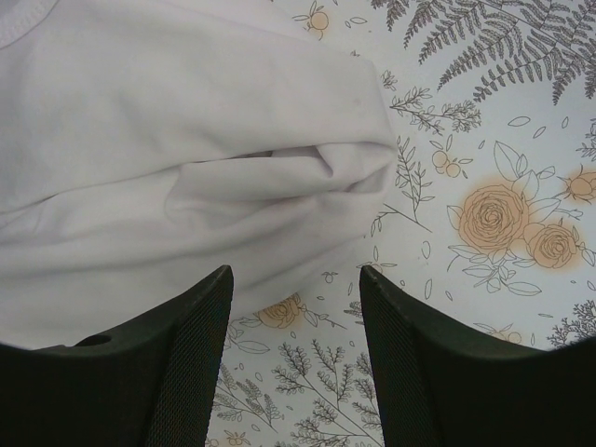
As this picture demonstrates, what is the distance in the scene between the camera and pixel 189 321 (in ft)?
0.303

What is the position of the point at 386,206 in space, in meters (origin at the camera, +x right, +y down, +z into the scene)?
(0.053, -0.013, 0.219)

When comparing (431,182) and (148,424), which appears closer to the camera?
(148,424)

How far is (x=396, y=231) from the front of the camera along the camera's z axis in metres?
0.221

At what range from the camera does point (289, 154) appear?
0.626ft

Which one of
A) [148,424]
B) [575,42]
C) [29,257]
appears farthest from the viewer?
[575,42]

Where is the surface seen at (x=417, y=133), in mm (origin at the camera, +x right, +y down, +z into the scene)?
(70, -55, 213)

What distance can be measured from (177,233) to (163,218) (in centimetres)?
1.2

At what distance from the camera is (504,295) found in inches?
8.79

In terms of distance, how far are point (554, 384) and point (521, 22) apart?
230 millimetres

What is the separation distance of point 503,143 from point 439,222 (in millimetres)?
58

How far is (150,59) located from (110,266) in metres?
0.108

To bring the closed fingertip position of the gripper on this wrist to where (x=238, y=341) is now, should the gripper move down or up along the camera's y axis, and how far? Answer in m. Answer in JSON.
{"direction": "down", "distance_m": 0.054}

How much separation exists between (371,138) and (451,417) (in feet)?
0.481

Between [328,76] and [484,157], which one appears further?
[484,157]

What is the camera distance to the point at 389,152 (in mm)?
196

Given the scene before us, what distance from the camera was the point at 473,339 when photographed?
0.251 feet

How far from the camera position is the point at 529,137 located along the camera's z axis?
21.1cm

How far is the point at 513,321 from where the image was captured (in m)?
0.225

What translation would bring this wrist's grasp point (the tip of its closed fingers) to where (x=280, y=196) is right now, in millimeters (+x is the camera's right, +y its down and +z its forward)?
(-8, -35, 43)

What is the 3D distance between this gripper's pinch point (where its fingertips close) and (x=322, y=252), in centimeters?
6.5

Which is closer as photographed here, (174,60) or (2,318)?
(174,60)

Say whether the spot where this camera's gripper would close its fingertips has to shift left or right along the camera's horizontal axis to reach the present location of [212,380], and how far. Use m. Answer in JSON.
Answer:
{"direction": "left", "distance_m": 0.026}

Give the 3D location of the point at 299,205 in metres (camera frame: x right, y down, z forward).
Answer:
(0.001, -0.012, 0.196)

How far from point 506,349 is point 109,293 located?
194mm

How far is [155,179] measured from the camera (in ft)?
0.645

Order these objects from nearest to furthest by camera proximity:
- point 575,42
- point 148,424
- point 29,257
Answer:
point 148,424, point 29,257, point 575,42
